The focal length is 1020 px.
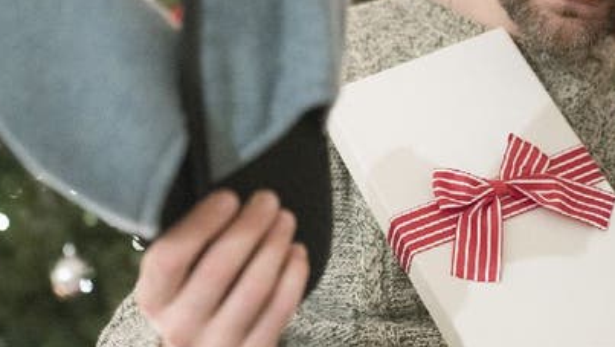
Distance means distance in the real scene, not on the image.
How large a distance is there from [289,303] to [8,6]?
24cm

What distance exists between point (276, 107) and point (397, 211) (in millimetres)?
405

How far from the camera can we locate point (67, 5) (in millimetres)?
535

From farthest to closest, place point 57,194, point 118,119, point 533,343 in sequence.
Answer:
point 57,194 > point 533,343 > point 118,119

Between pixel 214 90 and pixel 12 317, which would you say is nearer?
pixel 214 90

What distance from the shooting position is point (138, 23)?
549mm

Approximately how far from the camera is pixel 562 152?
3.40 feet

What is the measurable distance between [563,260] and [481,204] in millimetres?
97

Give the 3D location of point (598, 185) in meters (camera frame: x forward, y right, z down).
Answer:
(1.01, 0.28, 0.01)

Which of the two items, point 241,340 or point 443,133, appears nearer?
point 241,340

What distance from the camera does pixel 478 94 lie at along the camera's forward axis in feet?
3.47

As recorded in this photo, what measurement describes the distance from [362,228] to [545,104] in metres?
0.23

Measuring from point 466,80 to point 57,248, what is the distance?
1227mm

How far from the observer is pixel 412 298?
1.14 metres

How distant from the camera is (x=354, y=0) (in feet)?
7.16

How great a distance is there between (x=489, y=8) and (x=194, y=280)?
2.56 feet

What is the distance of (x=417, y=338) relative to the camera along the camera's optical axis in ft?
3.65

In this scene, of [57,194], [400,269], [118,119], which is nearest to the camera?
[118,119]

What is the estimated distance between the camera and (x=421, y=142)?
3.32ft

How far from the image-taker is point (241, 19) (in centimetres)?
56

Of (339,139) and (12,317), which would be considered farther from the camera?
(12,317)

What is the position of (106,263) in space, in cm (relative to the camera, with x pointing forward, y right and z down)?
(204, -40, 18)

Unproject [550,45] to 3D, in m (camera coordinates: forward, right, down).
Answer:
(1.20, 0.28, -0.15)
